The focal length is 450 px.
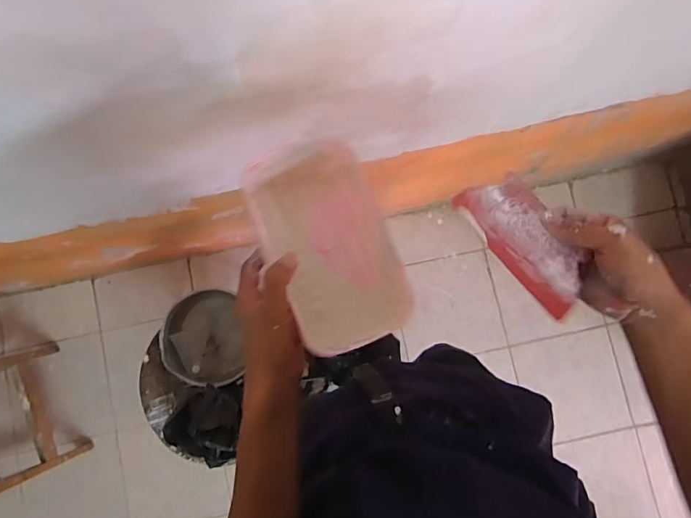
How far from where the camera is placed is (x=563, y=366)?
1323 mm

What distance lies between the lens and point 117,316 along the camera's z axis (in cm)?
141.2

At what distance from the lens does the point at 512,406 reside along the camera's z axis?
48.6 centimetres

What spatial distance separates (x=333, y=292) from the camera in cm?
46.5

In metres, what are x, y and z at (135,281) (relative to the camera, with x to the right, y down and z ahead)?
(-0.654, 0.071, 1.417)

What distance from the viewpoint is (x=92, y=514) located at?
1.470 meters

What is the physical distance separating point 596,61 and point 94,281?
141.9 centimetres

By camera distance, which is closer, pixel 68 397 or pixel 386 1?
pixel 386 1

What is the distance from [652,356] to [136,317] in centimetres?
136.9

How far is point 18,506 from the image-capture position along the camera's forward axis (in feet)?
4.542

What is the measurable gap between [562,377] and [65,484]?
1.573 meters

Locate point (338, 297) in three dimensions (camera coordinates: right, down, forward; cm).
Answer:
(-0.7, 3.9, 46.6)

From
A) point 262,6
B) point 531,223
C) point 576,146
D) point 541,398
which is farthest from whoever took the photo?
point 576,146

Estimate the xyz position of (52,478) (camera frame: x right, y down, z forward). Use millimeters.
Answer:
(-921, 689, 1433)

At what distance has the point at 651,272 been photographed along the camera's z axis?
1.176 ft

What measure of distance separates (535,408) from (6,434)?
1.589 m

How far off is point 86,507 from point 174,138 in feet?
4.770

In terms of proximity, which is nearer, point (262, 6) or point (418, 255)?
point (262, 6)

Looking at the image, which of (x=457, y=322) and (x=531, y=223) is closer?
(x=531, y=223)

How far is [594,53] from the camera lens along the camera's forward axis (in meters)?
0.552

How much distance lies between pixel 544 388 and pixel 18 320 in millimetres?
1632

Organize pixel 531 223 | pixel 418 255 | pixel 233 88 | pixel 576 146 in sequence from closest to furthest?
pixel 531 223 < pixel 233 88 < pixel 576 146 < pixel 418 255

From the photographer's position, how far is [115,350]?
1410 millimetres
